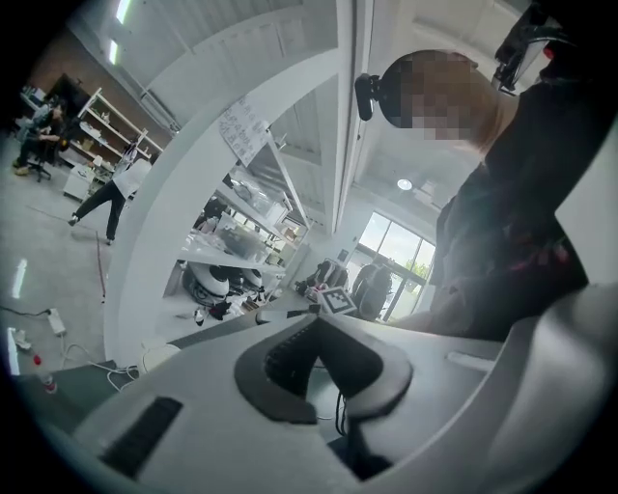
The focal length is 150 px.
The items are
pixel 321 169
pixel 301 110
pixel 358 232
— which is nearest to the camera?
pixel 301 110

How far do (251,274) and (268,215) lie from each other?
2.593 feet

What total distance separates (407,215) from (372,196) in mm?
1731

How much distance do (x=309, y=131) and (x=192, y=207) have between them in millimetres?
2207

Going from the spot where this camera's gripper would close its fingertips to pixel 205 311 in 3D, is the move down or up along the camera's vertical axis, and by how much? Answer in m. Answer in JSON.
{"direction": "down", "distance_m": 0.473}

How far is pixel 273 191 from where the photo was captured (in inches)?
50.39

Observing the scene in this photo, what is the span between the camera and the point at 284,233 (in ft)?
5.83

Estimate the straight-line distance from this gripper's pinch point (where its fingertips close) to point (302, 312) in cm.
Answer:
17.6

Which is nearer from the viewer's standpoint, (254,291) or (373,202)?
(254,291)

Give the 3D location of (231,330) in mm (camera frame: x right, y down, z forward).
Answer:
(-808, 869, 1241)

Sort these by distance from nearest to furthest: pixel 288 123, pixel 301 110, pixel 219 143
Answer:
pixel 219 143
pixel 301 110
pixel 288 123

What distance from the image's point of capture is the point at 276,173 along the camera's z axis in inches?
47.83

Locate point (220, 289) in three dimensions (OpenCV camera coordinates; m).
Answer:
(-0.716, 0.359, 1.019)

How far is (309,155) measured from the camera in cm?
242.8

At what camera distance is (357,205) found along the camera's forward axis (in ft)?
18.85

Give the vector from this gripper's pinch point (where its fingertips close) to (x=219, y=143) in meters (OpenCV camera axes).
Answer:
(-0.378, -0.464, 0.352)

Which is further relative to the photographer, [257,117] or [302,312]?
[257,117]

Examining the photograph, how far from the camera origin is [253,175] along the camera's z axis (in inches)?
59.27

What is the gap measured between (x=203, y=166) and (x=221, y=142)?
0.12 meters

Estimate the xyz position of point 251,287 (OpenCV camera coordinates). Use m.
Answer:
(-0.719, 0.511, 1.646)

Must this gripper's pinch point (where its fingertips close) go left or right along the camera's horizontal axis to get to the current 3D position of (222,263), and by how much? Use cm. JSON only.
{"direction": "left", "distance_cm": 66.3}

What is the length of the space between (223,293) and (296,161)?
2.66m

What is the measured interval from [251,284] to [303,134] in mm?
2385

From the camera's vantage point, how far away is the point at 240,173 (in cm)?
139.6

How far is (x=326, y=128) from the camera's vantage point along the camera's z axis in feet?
4.72

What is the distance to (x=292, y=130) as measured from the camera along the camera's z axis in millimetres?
2039
